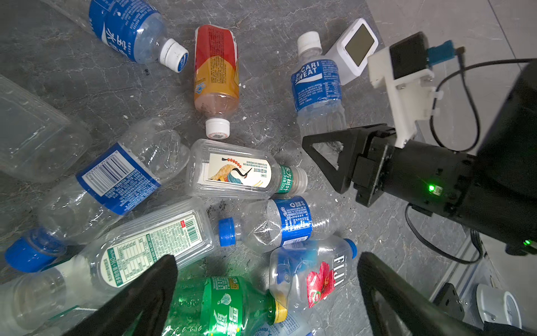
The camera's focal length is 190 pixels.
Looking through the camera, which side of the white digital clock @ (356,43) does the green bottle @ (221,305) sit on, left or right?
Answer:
left
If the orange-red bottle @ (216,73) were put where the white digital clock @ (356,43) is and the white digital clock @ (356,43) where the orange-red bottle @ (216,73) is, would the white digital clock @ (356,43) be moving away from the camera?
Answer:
no
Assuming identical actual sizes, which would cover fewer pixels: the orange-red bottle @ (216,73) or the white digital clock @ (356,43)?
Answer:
the white digital clock
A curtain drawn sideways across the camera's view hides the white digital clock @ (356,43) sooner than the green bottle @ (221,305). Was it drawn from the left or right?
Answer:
right
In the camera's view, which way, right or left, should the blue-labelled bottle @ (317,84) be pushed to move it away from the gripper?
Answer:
right
